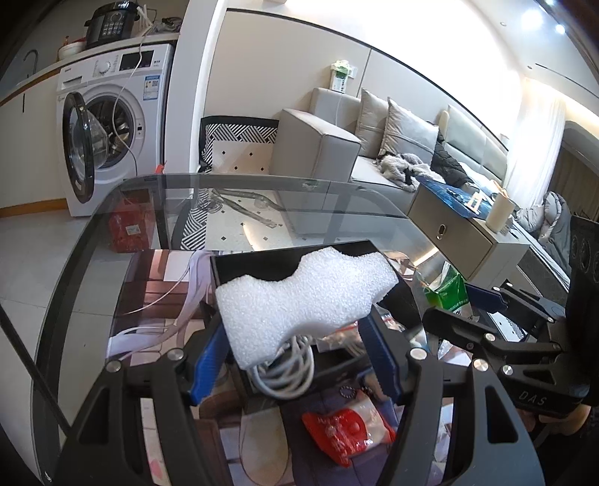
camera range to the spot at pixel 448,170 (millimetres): 1380
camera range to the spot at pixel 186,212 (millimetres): 357
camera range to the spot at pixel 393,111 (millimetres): 1156
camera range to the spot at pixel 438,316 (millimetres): 121
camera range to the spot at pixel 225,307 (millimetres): 89
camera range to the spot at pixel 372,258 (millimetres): 124
